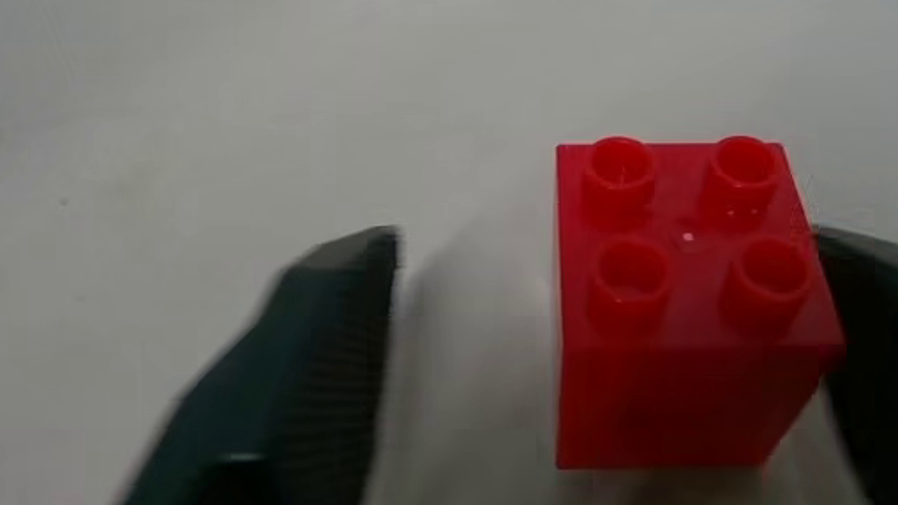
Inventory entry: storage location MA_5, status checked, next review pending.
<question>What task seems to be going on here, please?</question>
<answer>Grasping a red toy brick</answer>
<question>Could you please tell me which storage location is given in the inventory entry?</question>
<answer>The storage location given is MA_5.</answer>
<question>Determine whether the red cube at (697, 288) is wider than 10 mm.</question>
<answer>Yes.</answer>
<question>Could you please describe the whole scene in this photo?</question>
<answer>A red toy building brick with four round, hollow studs on top is seen close up against a plain, pale surface. Two dark, blurry gripper fingers are in view, one to the left of the brick and one at the right edge of the photo, partly behind the brick.</answer>
